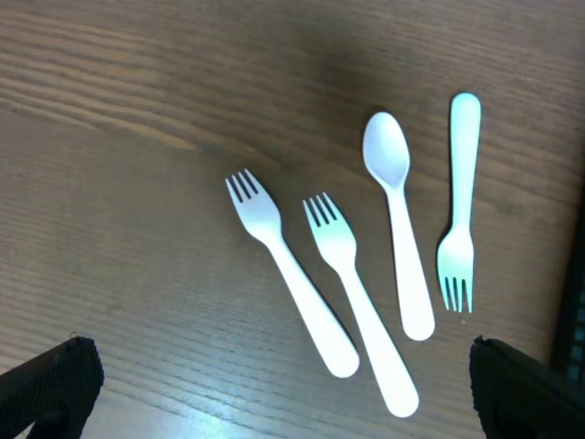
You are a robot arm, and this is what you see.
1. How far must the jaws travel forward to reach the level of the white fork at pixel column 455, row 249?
I'd say 17.1 cm.
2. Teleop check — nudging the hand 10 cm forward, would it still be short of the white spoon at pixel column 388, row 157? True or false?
true
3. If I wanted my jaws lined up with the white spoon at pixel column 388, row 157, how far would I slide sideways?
Approximately 7.9 cm to the right.
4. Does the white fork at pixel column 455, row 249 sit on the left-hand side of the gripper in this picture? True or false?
false
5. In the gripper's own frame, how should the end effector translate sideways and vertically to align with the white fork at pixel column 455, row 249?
Shift 12.4 cm to the right and 6.9 cm down.
